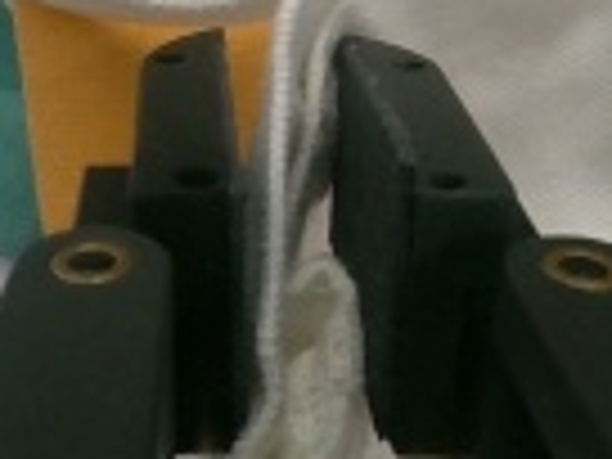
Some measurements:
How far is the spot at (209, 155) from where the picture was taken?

8.7 cm.

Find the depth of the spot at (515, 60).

14.2 cm.

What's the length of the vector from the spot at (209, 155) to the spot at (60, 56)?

5.1 cm.

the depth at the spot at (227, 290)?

8.5 cm.

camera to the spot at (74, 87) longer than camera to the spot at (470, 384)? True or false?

True.

